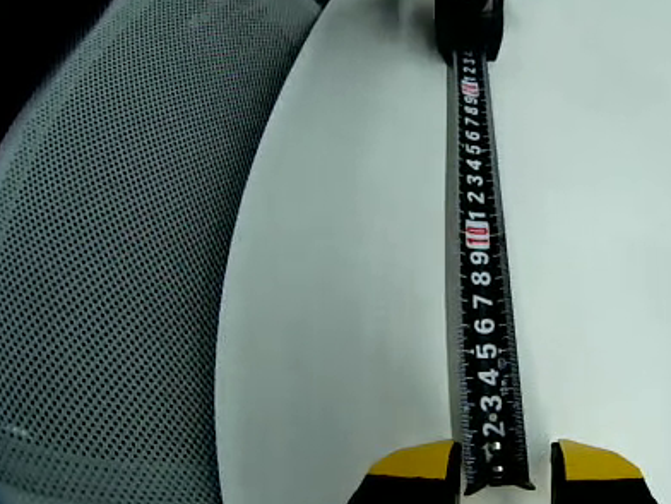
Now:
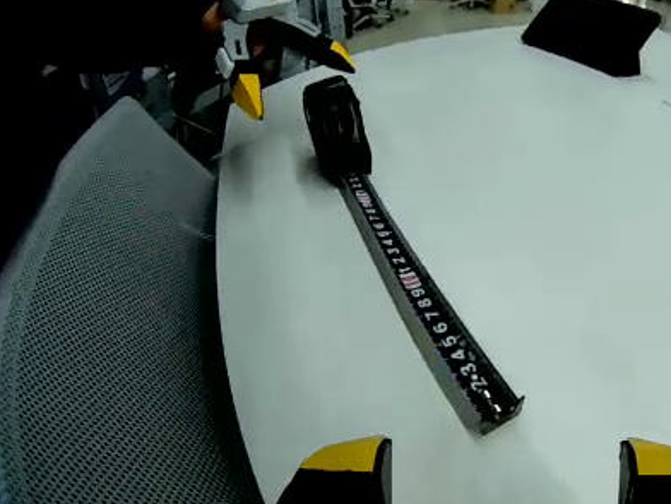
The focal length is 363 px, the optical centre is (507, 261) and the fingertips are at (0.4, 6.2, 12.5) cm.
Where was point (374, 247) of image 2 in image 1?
[455, 164]
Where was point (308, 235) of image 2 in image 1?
[384, 119]
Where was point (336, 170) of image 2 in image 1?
[451, 43]
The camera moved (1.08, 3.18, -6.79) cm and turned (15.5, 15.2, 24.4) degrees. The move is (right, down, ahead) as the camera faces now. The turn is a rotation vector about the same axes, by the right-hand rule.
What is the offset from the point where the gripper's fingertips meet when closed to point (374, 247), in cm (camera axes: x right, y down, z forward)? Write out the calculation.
In image 1: (455, 164)
Lens distortion: small
With the camera's turn undone = (455, 164) rotated by (-15.5, -15.2, -24.4) degrees = (338, 311)
Disparity in y = 311 - 247 = 64 px
Pixels from centre = 311 - 261 = 50 px
Depth = (focal length * move down - pixels from centre * move ahead) / disparity = (363 * 3.18 - 50 * (-6.79)) / 64 = (1154.34 - (-339.5)) / 64 = 1493.84 / 64 = 23.3 cm
Right of the camera ≈ -9.0 cm
Down from the camera ≈ -0.9 cm
From the fingertips = (right, down, depth) - fingertips = (-9.0, -0.9, 23.3) - (0.4, 6.2, 12.5) = (-9.4, -7.1, 10.8) cm
Between the fingers? no
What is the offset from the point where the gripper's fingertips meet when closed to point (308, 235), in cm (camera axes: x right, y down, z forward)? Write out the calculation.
In image 1: (384, 119)
Lens distortion: too large to triangulate
Depth ≈ 24.7 cm
Right of the camera ≈ -15.1 cm
Down from the camera ≈ -2.0 cm
From the fingertips = (right, down, depth) - fingertips = (-15.1, -2.0, 24.7) - (0.4, 6.2, 12.5) = (-15.5, -8.2, 12.2) cm
Between the fingers? no
